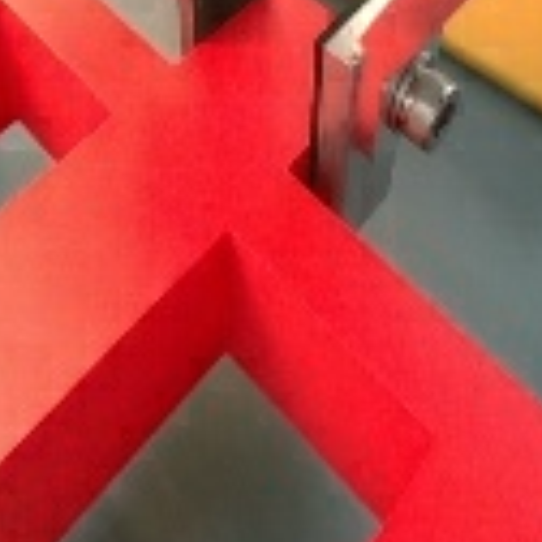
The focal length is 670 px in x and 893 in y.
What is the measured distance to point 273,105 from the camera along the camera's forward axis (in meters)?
0.141

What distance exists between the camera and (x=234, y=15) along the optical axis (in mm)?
154

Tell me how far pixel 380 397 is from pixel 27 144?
17.0cm

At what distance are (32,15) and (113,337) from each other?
70mm

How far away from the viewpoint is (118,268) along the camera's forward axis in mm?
119

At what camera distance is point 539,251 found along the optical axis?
0.227 metres

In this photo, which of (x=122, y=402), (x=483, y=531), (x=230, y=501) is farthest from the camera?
(x=230, y=501)

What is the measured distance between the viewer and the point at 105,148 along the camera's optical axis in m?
0.133

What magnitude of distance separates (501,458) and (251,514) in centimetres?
8.8

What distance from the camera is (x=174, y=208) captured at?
12.7 centimetres

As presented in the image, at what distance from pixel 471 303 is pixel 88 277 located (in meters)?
0.137

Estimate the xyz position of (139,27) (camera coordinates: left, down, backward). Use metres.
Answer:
(0.053, -0.073, -0.270)

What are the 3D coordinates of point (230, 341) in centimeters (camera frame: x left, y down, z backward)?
(0.9, 1.1, -14.4)

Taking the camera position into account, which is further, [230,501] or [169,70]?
[230,501]

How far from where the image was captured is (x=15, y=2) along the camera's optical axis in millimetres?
152

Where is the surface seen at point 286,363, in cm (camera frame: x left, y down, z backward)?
(-0.3, 1.4, -13.1)

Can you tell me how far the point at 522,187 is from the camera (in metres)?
0.240

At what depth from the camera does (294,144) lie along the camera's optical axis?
5.37 inches

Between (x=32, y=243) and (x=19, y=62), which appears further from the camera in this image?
(x=19, y=62)

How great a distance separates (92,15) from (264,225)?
61 millimetres

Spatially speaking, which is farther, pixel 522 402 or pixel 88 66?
pixel 88 66

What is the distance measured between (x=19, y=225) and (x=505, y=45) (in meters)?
0.194

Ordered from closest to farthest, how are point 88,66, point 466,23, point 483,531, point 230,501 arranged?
point 483,531 → point 88,66 → point 230,501 → point 466,23
